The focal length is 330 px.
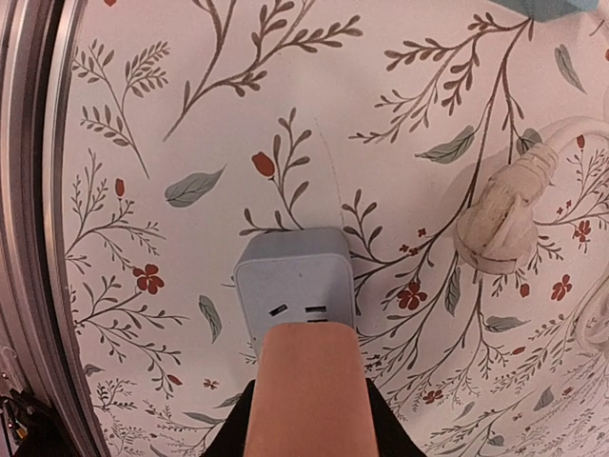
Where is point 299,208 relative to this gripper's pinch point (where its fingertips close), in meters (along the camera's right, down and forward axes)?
(-0.004, -0.060, 0.040)

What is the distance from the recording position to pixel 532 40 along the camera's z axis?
0.098 metres

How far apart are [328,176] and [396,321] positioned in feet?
0.266

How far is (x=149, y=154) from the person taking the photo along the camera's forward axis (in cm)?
12.6

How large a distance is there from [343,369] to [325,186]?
0.077 metres

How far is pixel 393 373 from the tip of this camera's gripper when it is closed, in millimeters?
97

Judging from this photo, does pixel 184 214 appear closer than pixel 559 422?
Yes

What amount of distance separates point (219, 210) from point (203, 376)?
0.367 feet

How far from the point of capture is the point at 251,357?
16.9 cm

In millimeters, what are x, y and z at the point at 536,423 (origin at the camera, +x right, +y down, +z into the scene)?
(204, 175, 201)

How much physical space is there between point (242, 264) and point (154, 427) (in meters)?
0.211

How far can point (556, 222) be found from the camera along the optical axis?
129 millimetres

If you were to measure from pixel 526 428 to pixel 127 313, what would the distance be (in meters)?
0.330

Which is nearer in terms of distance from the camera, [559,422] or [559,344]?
[559,344]

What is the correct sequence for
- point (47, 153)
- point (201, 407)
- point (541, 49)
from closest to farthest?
point (541, 49) < point (47, 153) < point (201, 407)

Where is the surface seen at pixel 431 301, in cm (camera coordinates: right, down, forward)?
(6.2, 3.7, 14.9)

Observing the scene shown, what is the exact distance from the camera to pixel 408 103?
114 mm

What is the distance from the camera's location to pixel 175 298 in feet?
0.511

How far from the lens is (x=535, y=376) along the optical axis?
174 millimetres

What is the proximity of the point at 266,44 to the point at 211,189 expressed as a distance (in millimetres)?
63

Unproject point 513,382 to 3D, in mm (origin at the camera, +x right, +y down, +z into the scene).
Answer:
(143, 108, 175)

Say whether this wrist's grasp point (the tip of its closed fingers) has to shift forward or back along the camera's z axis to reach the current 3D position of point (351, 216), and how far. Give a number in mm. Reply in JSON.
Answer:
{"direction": "forward", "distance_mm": 40}

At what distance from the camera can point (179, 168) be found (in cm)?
12.9

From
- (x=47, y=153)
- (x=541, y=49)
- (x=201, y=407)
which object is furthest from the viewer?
(x=201, y=407)

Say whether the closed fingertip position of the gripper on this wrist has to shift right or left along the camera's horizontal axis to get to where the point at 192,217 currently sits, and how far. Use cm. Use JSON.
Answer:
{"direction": "left", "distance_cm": 5.1}

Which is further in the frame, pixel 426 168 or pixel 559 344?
pixel 559 344

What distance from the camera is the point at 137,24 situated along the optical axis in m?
0.104
